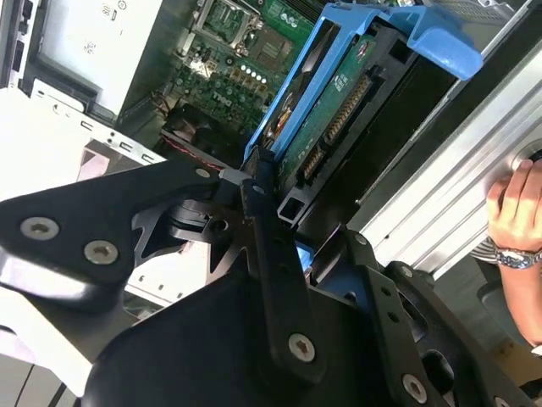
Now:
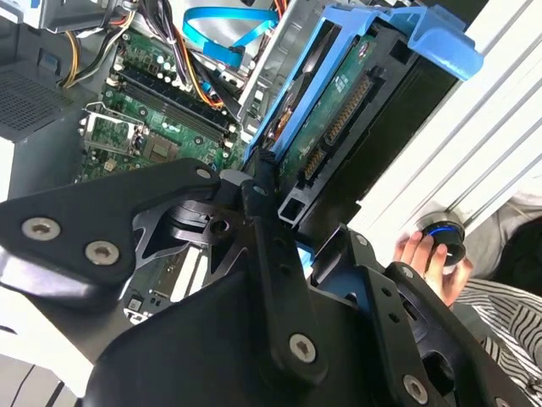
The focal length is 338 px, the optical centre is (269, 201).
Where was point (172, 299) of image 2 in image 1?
hidden
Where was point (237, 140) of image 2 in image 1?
hidden
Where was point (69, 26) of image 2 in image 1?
out of view
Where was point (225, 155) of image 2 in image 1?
hidden
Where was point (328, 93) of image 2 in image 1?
moved
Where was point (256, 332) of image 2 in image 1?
on the gripper
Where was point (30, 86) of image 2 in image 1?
out of view
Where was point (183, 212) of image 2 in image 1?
moved
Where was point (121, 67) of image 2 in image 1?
out of view
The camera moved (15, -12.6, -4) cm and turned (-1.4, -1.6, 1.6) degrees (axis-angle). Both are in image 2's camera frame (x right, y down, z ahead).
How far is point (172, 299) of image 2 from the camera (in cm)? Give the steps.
Match in image 1: hidden, so can't triangulate
Estimated depth ≈ 42.6 cm
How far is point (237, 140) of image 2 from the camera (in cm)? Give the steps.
Match in image 1: hidden, so can't triangulate
Estimated depth ≈ 42.6 cm
